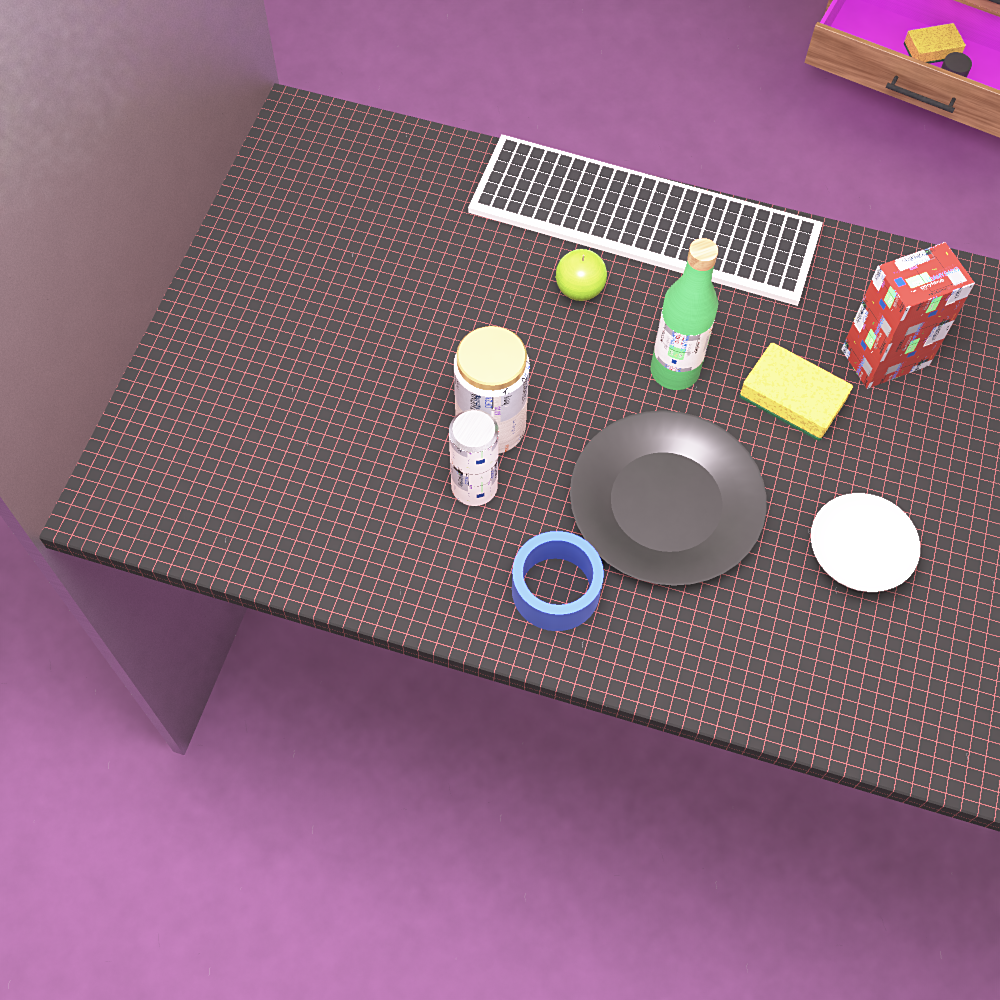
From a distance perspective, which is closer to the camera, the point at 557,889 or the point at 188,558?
the point at 188,558

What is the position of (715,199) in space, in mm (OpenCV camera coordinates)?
(277, -386, 1692)

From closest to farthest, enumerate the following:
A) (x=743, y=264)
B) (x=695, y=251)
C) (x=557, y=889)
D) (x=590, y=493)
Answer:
1. (x=695, y=251)
2. (x=590, y=493)
3. (x=743, y=264)
4. (x=557, y=889)

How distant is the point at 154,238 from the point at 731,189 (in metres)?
1.561

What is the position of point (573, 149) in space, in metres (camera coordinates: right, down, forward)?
(0.158, -0.754, 2.834)

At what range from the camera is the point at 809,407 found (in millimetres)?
1533

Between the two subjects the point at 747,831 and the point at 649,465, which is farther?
the point at 747,831

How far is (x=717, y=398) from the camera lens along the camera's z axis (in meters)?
1.576

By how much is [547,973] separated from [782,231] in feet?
3.898

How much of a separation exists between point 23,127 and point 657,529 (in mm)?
775

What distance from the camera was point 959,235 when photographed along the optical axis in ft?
8.993

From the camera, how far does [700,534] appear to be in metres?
1.489

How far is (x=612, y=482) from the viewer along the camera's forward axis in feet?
4.977

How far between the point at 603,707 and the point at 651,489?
0.265m

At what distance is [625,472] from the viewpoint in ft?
4.999

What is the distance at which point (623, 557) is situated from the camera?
1.463m

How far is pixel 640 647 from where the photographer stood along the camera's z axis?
1.430 meters
